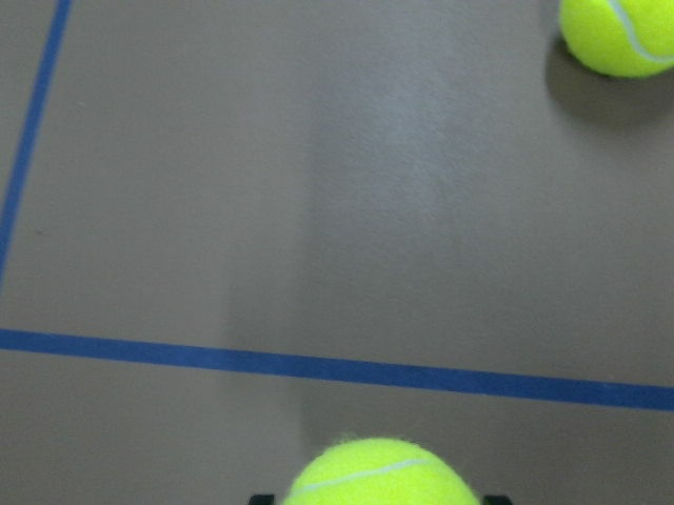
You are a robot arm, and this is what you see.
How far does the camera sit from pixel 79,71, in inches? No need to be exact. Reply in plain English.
From the lens, pixel 79,71 is about 11 in away.

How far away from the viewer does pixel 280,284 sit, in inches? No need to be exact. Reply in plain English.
In camera coordinates, pixel 280,284 has a depth of 10 in.

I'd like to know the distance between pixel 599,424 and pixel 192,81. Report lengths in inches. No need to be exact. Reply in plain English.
The actual distance between pixel 599,424 and pixel 192,81 is close to 11 in.

